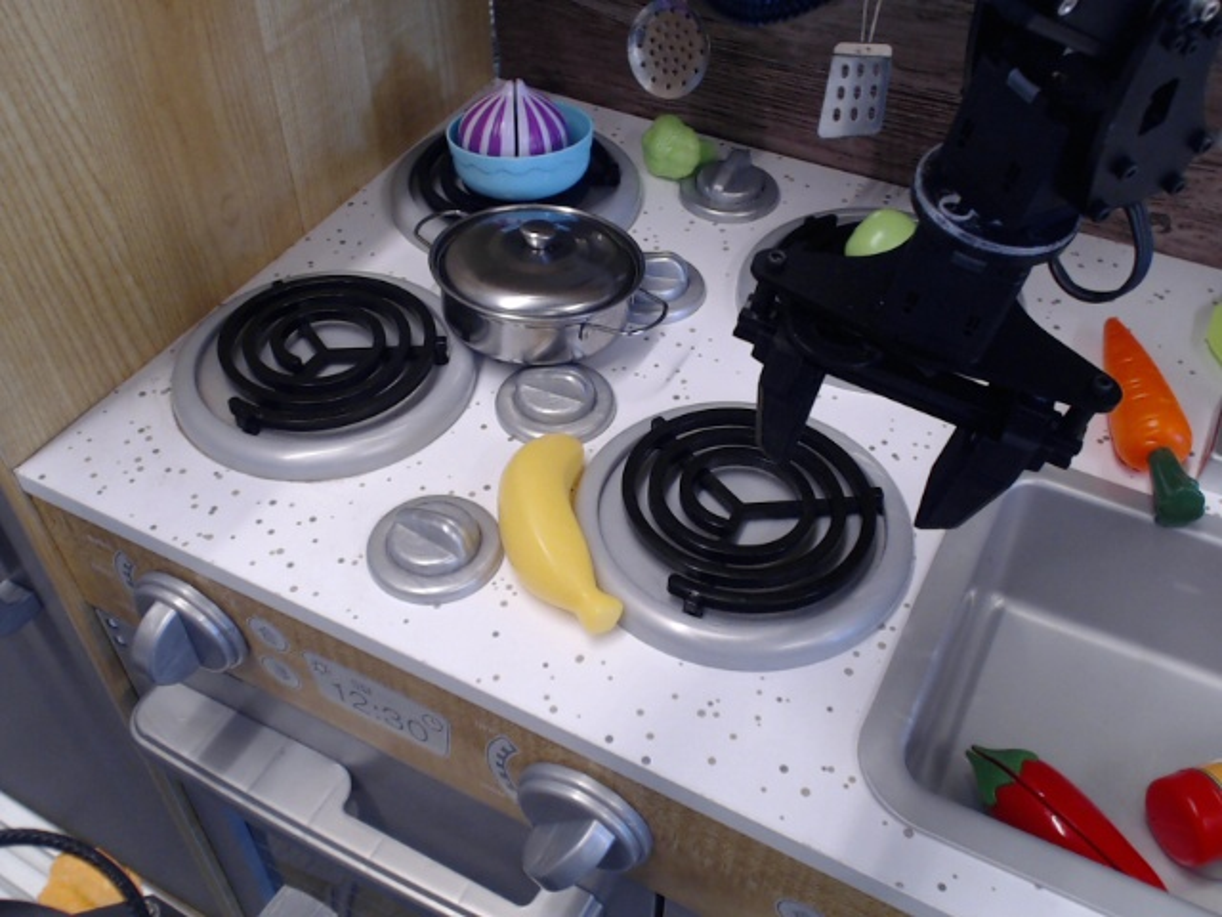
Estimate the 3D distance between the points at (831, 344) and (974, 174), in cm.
7.2
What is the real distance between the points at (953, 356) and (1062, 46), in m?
0.080
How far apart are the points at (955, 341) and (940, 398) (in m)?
0.028
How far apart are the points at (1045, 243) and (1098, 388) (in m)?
0.057
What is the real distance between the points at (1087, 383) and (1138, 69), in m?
0.103
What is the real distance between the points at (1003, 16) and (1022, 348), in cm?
9.0
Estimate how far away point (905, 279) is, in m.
0.292
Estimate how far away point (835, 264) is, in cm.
32.1
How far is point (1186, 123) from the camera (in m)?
0.249
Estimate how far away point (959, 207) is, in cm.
27.1
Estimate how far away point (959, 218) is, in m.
0.269
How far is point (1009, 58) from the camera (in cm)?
25.0
